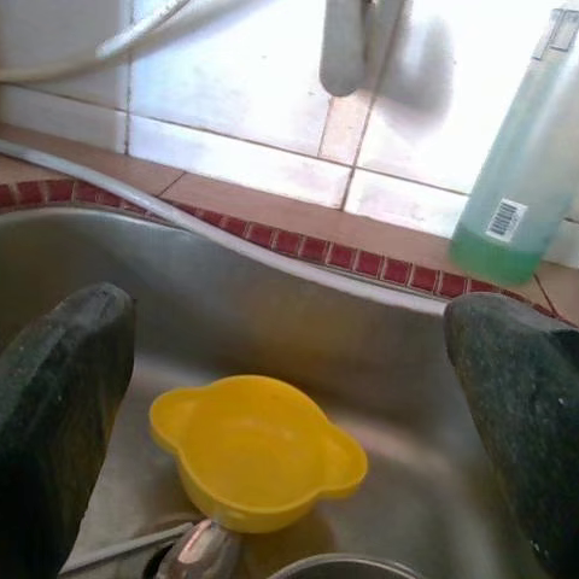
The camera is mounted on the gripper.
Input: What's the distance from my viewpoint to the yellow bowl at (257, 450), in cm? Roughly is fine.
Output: 33 cm
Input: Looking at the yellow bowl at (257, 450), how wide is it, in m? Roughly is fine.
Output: 0.11 m
